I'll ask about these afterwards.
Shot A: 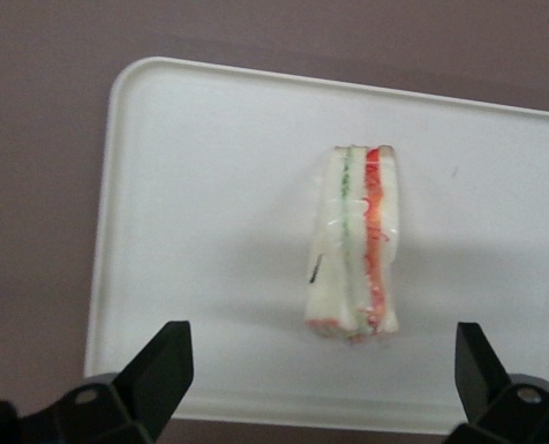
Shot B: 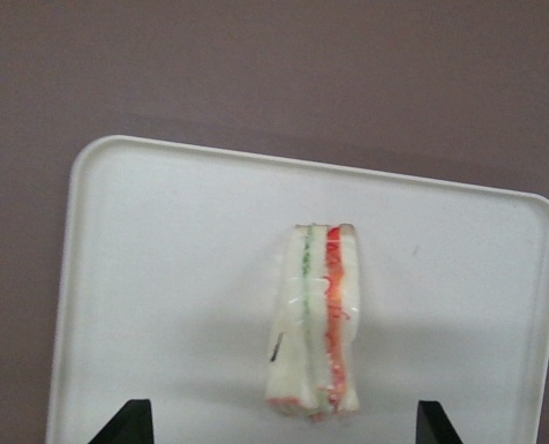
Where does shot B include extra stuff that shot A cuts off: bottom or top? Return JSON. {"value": "top"}
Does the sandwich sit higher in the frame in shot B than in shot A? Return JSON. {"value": "no"}
